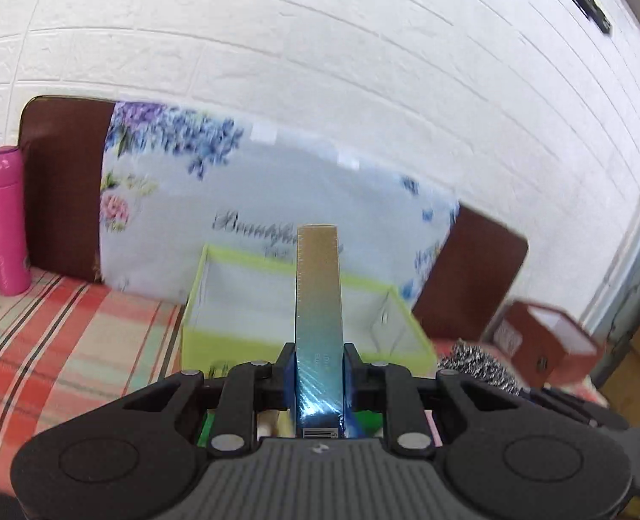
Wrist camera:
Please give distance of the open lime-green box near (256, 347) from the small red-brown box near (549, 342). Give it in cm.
About 52.9cm, straight-line.
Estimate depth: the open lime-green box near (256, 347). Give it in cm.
It's roughly 27.4cm from the lens.
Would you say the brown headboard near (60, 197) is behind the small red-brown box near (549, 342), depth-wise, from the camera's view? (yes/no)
no
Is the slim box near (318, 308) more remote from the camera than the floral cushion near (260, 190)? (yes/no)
no
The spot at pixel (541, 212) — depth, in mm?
The depth is 496mm.
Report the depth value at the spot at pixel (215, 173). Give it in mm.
Its depth is about 345mm.
